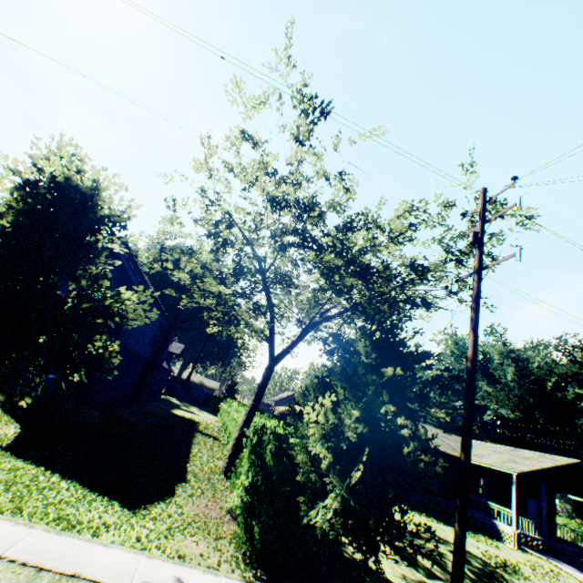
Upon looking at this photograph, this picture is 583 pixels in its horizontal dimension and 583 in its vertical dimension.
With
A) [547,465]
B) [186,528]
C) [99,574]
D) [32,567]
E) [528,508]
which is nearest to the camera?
[32,567]

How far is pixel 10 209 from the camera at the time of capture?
16.3ft

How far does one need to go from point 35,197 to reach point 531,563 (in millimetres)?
25053

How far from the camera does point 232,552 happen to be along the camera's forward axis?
7859 millimetres

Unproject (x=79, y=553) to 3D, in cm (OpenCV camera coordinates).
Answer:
(-417, 516, 574)

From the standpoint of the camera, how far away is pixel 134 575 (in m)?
5.65

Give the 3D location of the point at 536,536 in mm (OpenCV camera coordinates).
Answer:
(16528, 16467, 19625)

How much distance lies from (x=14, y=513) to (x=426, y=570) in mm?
13178

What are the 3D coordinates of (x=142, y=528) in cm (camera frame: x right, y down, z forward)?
(-381, 608, 746)

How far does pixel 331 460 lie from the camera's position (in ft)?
16.8

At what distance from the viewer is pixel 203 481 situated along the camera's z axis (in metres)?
11.1

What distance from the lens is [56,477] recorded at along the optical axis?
8484 mm

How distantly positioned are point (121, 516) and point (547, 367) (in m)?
76.3

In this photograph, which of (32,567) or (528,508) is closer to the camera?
(32,567)

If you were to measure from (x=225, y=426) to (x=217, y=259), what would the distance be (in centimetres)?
4458

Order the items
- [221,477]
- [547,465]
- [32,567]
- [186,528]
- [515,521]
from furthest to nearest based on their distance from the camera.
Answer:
[547,465] → [515,521] → [221,477] → [186,528] → [32,567]

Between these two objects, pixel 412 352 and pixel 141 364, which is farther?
pixel 141 364

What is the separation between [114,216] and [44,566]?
646 cm

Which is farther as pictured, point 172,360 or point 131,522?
point 172,360

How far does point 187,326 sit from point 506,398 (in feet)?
238

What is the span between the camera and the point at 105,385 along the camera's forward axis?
669 inches

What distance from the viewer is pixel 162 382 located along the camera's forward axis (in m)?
35.3

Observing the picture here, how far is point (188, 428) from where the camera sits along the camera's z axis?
20047mm
